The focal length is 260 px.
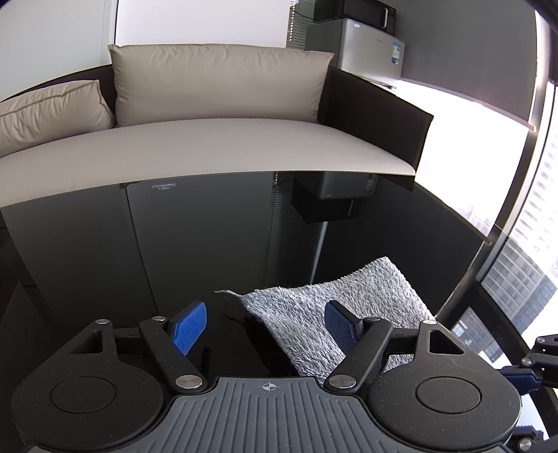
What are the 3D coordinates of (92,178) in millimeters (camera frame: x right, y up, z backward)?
(-382, 144, -461)

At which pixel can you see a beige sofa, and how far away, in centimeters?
(209,150), 61.6 centimeters

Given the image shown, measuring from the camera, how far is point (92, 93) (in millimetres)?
673

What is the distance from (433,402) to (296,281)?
0.19m

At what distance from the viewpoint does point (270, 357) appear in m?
0.17

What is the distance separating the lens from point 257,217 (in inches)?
12.34

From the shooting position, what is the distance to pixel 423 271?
0.843ft

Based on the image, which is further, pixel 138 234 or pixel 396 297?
pixel 138 234

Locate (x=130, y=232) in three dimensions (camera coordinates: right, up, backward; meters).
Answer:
(-0.158, 0.013, -0.271)

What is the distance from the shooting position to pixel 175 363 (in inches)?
2.66

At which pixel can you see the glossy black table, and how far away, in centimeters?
(209, 251), 25.7 centimeters

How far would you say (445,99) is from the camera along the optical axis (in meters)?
1.02

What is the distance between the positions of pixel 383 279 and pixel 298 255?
89 millimetres

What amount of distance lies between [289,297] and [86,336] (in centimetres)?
14.0

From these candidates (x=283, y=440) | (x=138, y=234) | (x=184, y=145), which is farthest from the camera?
(x=184, y=145)

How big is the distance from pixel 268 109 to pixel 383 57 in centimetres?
87.4

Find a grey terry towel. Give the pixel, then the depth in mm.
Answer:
(302, 316), 178 mm

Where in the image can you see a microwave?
(364, 13)

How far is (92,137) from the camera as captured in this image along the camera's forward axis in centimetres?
71.9

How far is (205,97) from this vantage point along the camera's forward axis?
911 millimetres

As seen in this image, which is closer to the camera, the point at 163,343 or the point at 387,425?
the point at 387,425
